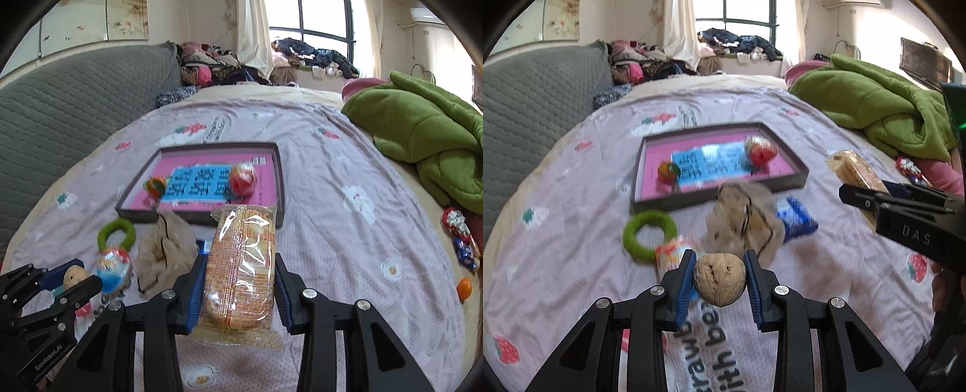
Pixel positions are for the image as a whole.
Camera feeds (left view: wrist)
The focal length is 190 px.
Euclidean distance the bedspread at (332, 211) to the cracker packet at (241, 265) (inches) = 9.6
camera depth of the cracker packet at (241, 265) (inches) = 3.9
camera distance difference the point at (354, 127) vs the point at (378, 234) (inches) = 9.9
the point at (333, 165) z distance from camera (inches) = 14.8
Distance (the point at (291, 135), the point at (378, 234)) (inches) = 14.5
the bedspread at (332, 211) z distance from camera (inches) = 11.2
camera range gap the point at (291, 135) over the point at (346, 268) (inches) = 11.3
